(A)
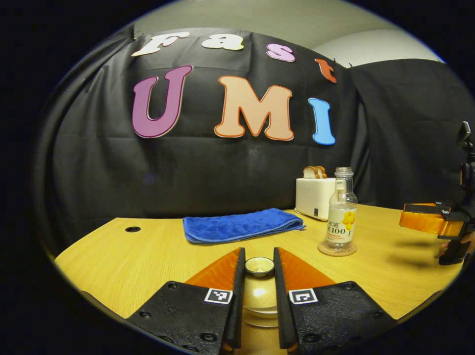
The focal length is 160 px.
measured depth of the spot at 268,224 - 40.7cm
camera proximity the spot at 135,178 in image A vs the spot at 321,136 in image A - The spot at 135,178 in image A
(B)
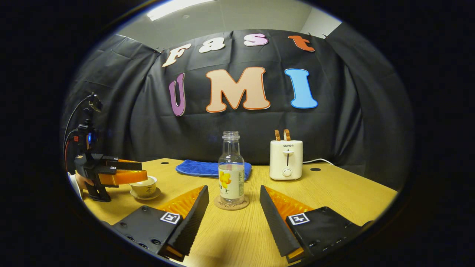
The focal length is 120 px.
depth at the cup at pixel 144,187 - 19.8cm
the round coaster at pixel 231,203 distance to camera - 23.8cm
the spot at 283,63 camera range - 58.3cm
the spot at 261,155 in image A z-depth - 62.0cm
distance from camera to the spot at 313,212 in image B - 6.2cm
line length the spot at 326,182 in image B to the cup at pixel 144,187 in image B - 55.3cm
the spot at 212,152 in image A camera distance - 57.3cm
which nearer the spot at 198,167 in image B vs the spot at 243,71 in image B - The spot at 198,167 in image B
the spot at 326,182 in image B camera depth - 30.5cm
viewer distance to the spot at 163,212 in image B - 6.3cm
